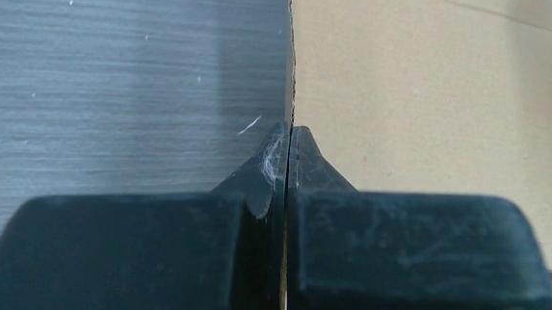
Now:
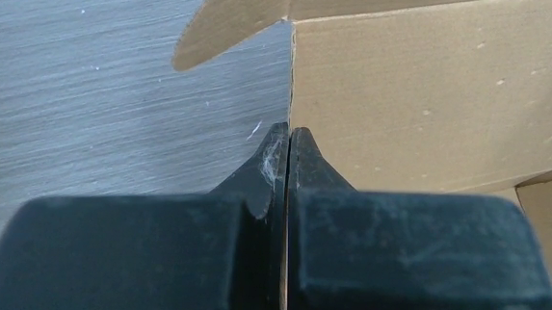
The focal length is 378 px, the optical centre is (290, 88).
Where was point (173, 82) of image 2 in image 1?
[163, 43]
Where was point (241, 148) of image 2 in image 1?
[228, 143]
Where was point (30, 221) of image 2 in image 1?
on the gripper
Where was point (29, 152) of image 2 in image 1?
out of view
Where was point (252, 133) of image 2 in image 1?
[248, 127]
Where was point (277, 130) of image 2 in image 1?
on the gripper
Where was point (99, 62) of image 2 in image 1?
out of view
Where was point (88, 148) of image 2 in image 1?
[29, 96]
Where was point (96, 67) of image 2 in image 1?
[70, 1]
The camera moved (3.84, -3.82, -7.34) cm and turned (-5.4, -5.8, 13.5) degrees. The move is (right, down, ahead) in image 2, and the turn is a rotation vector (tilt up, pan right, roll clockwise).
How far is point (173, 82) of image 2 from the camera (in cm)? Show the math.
Same point in image 1: (163, 43)
Lens distortion: small
With the camera's turn undone = (163, 43) rotated by (5.4, 5.8, -13.5) degrees = (192, 35)
Shift in y = 35 - 82 = -47 px
Pixels from centre = 35 - 88 = -53 px
Depth = (focal length * move down - pixels from centre * move ahead) / shift = (378 * (-3.82) - (-53) * (-7.34)) / (-47) = (-1443.96 - 389.02) / (-47) = -1832.98 / (-47) = 39.0 cm
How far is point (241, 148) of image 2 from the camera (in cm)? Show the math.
Same point in image 1: (228, 143)
Lens distortion: small
With the camera's turn undone = (228, 143) rotated by (5.4, 5.8, -13.5) degrees = (277, 115)
Shift in x = 277 - 241 = 36 px
Pixels from centre = 277 - 290 = -13 px
Depth = (focal length * move right - pixels from centre * move ahead) / shift = (378 * 3.84 - (-13) * (-7.34)) / 36 = (1451.52 - 95.42) / 36 = 1356.1 / 36 = 37.7 cm
